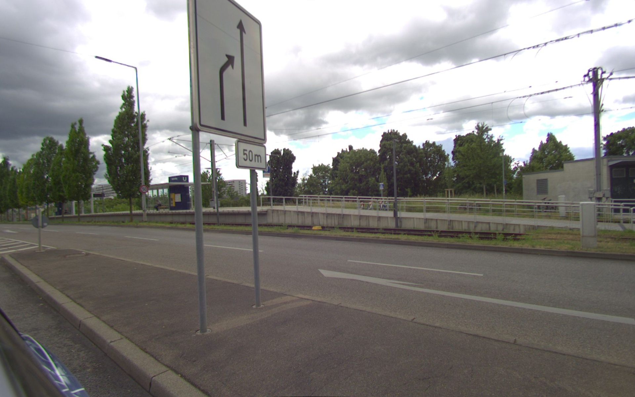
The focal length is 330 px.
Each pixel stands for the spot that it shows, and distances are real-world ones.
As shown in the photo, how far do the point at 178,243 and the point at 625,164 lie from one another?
2826 cm

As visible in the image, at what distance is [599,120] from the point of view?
18691mm

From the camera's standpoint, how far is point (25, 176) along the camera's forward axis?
152ft

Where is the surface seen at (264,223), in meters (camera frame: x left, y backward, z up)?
(3.57, -24.42, -1.84)

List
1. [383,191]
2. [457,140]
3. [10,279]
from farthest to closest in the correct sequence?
1. [457,140]
2. [383,191]
3. [10,279]

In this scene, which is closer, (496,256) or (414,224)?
(496,256)

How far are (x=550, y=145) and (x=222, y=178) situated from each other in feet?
152

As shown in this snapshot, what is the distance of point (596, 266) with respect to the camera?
6.76m

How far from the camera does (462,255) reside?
847 cm

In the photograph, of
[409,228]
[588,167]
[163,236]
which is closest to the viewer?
[163,236]

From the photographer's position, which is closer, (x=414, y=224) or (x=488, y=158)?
(x=414, y=224)

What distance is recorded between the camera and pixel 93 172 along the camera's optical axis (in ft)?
109

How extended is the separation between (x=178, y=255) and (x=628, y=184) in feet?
93.0

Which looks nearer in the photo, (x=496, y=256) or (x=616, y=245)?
(x=496, y=256)

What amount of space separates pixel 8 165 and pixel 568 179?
79.5 metres

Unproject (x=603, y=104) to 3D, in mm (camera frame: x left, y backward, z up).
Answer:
(-14803, -16777, 4615)

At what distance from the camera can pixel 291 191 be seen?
57.5 metres

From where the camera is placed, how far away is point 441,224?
1662cm

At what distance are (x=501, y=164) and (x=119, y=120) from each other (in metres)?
31.9

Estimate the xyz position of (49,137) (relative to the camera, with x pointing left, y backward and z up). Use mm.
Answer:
(32504, -40713, 7168)

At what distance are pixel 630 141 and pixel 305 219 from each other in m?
42.5

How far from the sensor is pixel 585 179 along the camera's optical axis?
79.4 feet

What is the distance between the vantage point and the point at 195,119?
10.3ft
